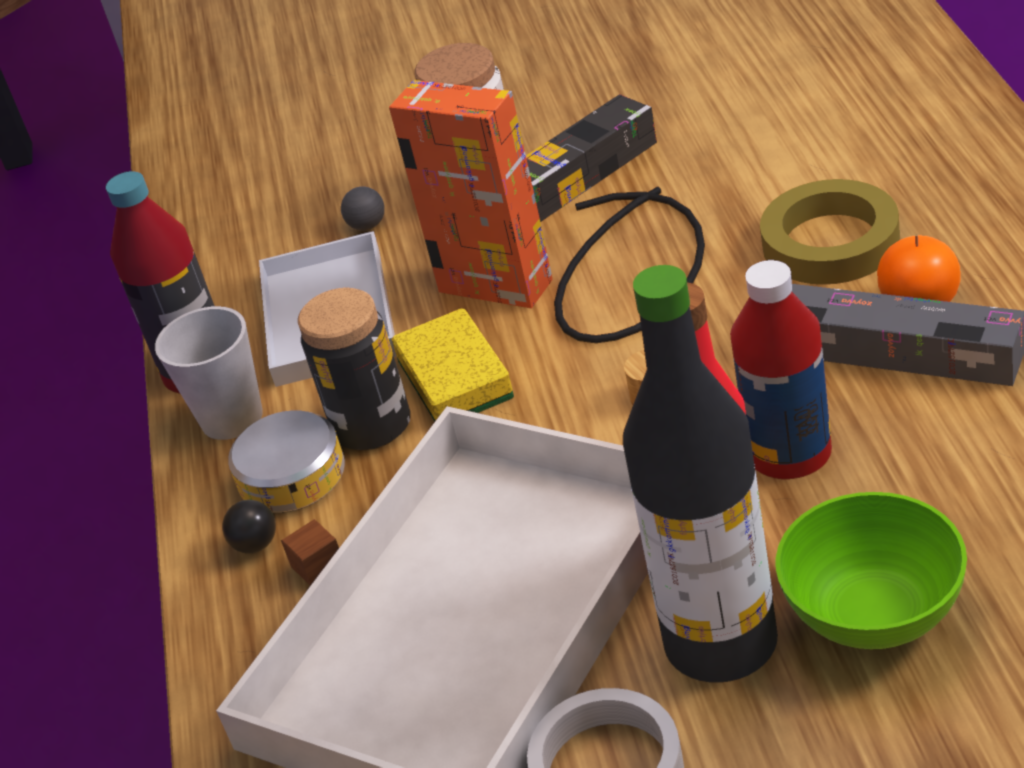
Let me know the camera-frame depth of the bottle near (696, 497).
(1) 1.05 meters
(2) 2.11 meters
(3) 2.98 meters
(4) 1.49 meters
(1)
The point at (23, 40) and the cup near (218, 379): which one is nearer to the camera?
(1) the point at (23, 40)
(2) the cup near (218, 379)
(2)
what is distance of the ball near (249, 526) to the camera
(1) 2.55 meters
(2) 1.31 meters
(2)
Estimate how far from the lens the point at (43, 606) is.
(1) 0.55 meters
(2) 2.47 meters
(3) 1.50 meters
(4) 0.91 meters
(2)
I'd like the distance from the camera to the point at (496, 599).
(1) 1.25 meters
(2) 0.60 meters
(1)
